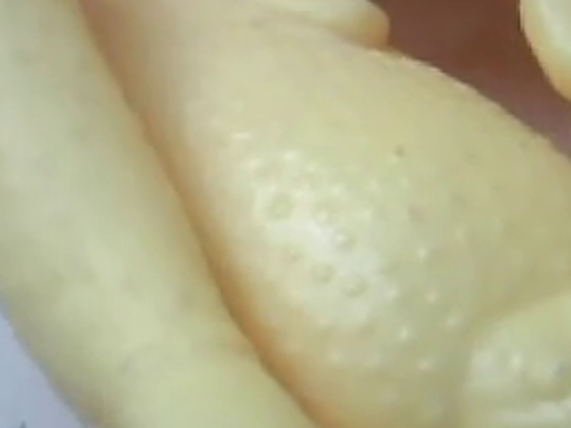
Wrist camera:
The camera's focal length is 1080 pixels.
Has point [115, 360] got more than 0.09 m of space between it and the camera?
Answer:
Yes.
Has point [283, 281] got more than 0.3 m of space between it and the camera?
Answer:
No.
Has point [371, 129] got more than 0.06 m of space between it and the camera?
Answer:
Yes.
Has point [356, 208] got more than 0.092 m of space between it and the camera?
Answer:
Yes.
